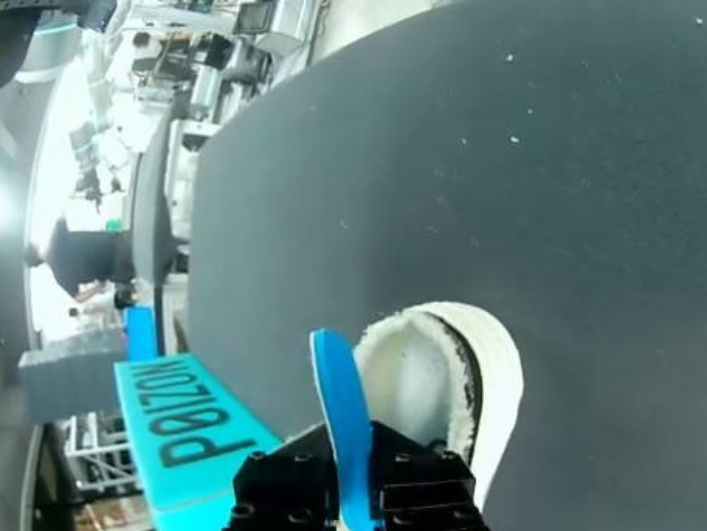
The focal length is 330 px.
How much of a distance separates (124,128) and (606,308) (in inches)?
197.43

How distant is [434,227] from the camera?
0.588ft

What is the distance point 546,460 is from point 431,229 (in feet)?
0.456

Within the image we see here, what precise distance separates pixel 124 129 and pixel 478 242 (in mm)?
4951

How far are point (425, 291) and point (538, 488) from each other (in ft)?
0.420

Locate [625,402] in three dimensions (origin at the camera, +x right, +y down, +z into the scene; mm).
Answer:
(120, 54, 96)

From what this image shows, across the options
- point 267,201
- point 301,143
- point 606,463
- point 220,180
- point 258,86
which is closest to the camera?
point 606,463

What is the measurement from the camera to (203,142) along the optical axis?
1157mm

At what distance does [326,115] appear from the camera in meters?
0.258

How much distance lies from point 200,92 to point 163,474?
130.17 inches

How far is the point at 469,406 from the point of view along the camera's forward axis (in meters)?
0.105

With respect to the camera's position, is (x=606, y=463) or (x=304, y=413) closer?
(x=606, y=463)

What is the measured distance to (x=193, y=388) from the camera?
40.3 cm

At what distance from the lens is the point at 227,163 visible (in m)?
0.427

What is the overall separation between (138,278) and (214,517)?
1.584 metres

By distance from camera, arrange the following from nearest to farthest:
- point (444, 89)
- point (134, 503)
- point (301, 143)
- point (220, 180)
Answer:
point (444, 89)
point (301, 143)
point (220, 180)
point (134, 503)

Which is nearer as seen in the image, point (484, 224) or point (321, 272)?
point (484, 224)

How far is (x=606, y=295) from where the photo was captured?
0.359ft

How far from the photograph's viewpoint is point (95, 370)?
1.243 metres

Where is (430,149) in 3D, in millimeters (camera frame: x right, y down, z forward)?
(45, -69, 182)

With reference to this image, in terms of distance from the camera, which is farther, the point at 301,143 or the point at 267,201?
the point at 267,201

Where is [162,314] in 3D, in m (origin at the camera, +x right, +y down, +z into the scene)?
(-0.738, 0.167, 1.099)

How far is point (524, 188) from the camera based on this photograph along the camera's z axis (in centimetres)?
14.0
